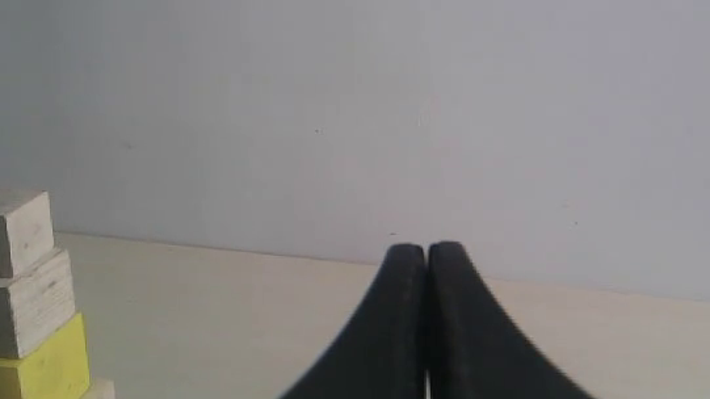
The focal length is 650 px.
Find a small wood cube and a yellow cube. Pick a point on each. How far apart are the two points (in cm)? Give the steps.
Small wood cube: pixel (28, 240), depth ~ 39.3 cm
Yellow cube: pixel (42, 385), depth ~ 40.4 cm
Gap across the image ~ 9.2 cm
Depth gap = 40.4 - 39.3 = 1.1 cm
Distance = sqrt(gap across the image**2 + depth gap**2) = sqrt(9.2**2 + 1.1**2) = 9.3 cm
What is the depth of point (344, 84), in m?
0.73
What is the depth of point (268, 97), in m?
0.75
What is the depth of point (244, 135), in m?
0.77
